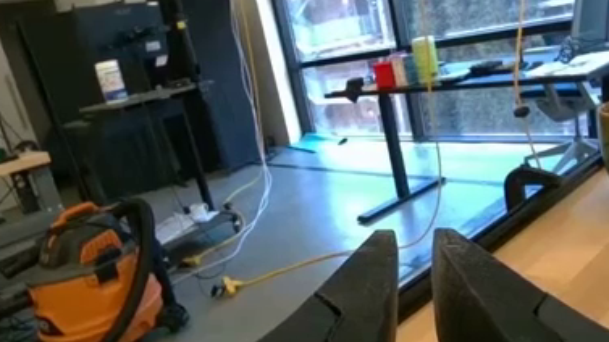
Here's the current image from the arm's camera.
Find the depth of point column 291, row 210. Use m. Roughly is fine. Approximately 3.31m.
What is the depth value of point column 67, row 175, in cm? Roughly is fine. Estimated at 376cm.
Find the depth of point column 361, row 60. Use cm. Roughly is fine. It's roughly 427cm from the lens.
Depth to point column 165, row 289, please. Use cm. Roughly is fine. 203cm from the camera.
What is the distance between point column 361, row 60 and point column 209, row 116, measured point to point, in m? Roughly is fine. They're about 1.31m apart.
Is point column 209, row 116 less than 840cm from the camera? yes
